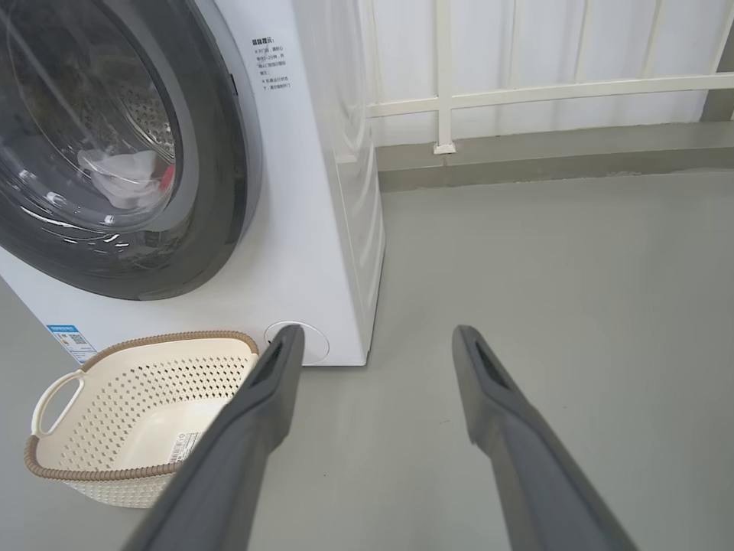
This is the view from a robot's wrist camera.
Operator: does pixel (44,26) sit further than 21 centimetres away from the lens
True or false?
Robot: true
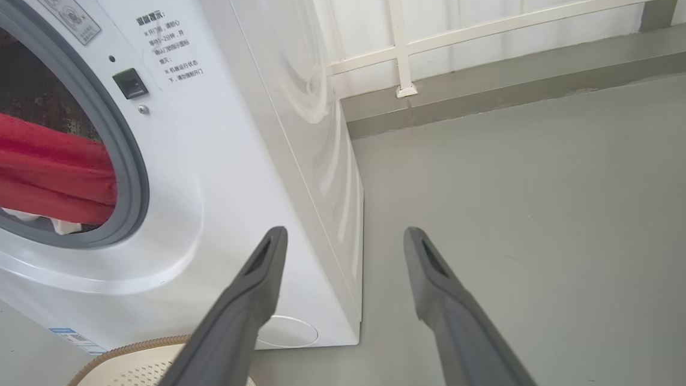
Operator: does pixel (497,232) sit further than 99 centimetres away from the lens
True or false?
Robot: false
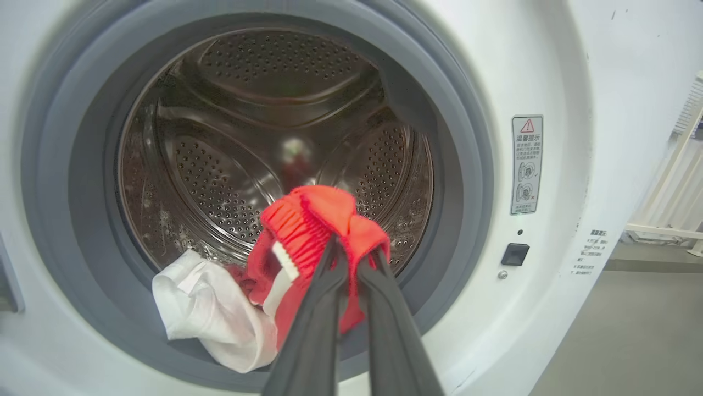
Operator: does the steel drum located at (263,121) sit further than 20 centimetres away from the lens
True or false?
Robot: true
